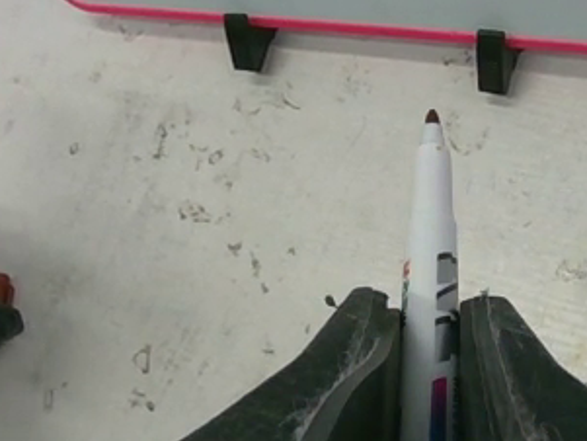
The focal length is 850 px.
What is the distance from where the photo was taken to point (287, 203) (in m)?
0.441

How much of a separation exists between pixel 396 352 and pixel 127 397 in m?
0.347

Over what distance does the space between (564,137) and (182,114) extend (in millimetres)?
220

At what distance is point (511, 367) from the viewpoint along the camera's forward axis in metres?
0.097

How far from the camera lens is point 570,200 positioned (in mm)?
370

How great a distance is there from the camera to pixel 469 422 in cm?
11.0

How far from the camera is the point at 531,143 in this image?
1.273 ft

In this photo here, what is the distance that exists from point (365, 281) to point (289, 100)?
115 mm

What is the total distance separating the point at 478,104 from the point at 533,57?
3.5cm

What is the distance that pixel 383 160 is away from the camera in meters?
0.423

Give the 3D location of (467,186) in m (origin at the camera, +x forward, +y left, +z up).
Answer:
(0.397, -0.083, 0.016)

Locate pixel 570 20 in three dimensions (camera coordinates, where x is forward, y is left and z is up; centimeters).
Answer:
(35.8, -12.2, 8.9)

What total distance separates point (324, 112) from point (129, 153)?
12.2 cm

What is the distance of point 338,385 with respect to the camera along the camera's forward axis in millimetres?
96

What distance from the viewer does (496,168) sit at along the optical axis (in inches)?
15.43

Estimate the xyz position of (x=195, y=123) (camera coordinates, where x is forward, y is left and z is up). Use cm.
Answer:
(48.7, 5.1, 5.4)

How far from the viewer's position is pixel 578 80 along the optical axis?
1.267 feet
